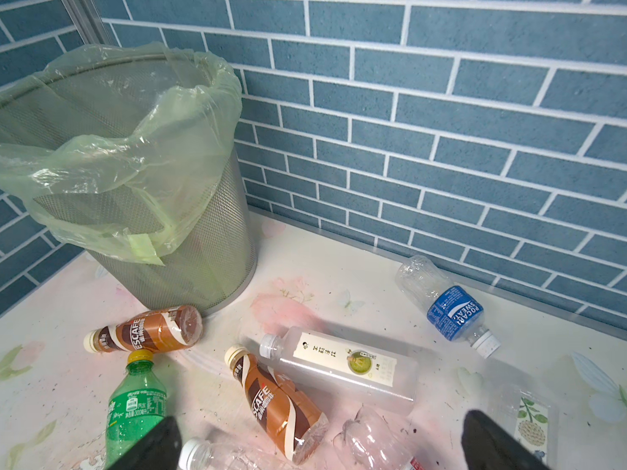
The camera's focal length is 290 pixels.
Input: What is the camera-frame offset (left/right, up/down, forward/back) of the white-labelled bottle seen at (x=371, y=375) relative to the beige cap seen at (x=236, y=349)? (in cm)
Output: right 17.9, down 1.4, back 5.5
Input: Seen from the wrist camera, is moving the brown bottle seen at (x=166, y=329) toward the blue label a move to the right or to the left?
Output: right
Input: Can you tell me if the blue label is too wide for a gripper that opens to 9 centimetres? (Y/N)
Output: N
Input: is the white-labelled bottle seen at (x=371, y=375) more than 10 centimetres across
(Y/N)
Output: N
